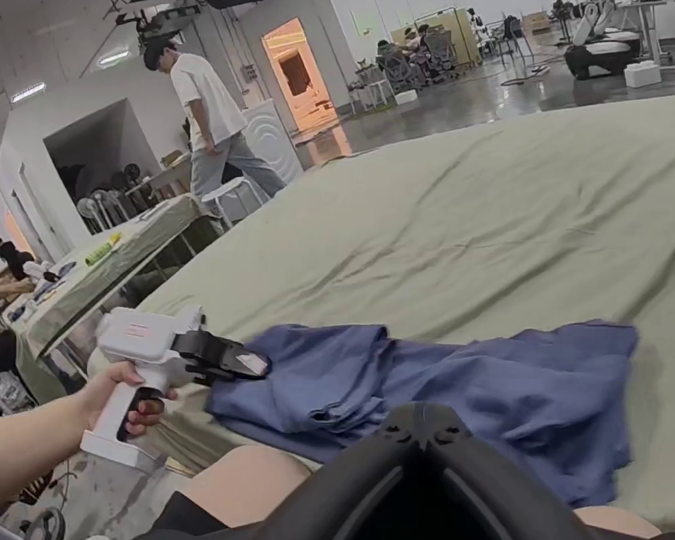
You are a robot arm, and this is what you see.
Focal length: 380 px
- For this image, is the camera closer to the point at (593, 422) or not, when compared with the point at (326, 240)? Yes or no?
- yes
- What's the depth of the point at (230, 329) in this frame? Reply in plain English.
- 651 millimeters or so.
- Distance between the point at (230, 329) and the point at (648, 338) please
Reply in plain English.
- Straight line: 609 millimeters.
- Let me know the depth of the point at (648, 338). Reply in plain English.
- Depth: 263 millimeters.
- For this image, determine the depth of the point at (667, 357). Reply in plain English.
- 238 millimeters from the camera.
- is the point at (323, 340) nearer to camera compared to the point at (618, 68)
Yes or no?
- yes
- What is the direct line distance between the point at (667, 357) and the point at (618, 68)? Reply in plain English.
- ~4039 millimeters
